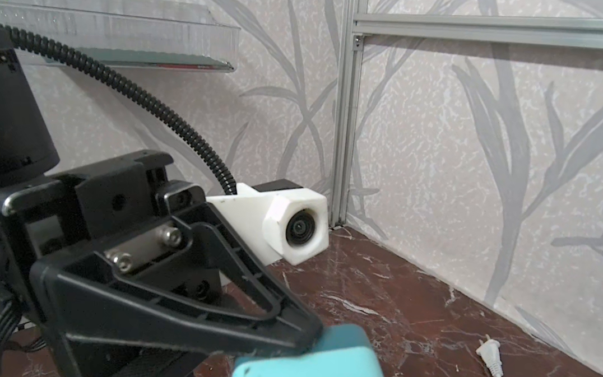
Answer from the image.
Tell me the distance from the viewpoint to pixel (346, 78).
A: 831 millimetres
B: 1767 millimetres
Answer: A
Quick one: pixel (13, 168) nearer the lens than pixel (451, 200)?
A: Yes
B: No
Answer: A
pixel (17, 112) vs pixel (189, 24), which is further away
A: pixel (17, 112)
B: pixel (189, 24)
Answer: B
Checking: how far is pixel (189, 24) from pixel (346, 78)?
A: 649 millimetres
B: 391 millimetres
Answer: B
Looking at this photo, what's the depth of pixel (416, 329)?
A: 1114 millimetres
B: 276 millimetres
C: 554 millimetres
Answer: C
